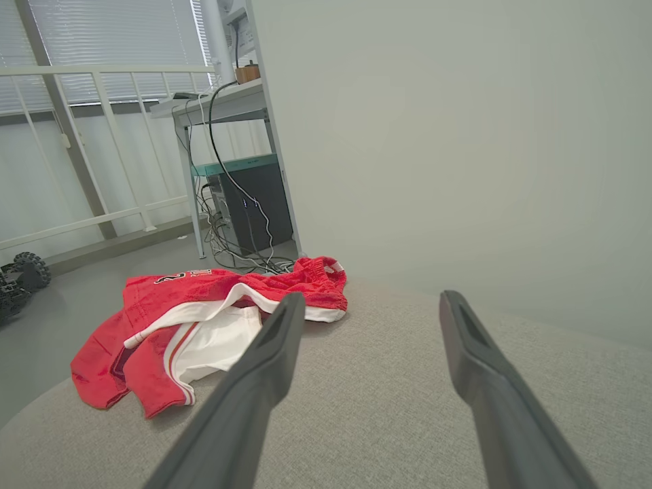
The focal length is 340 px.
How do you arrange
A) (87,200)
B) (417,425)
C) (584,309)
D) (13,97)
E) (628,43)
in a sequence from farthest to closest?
(87,200), (13,97), (584,309), (628,43), (417,425)

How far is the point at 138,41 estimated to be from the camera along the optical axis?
2370mm

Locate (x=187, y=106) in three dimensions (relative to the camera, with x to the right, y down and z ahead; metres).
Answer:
(-0.546, -0.550, 1.405)

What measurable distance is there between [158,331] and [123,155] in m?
2.514

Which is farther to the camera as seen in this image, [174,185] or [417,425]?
[174,185]

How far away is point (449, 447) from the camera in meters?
0.232

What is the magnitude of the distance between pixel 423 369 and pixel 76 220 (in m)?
2.800

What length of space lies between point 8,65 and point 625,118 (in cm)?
288.3

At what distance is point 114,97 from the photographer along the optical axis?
235.9cm

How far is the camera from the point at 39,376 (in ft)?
4.652

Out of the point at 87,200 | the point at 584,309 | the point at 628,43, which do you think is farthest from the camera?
the point at 87,200

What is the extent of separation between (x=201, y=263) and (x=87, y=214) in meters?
1.048

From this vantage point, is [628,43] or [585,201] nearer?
[628,43]

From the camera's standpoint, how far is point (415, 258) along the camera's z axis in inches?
30.78

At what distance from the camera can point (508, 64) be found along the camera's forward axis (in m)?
0.513

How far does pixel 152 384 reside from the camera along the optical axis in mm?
317

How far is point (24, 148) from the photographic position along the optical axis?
87.15 inches

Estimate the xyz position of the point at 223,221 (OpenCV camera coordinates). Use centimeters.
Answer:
(-57.3, -13.0, 199.8)

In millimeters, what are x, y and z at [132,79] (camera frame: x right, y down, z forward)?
(-1278, -1099, 2352)

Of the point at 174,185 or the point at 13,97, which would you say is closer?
the point at 13,97

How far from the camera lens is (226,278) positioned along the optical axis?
0.418 metres

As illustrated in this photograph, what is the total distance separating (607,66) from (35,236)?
295.1 cm

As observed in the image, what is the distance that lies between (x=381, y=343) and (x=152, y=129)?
271.5 cm
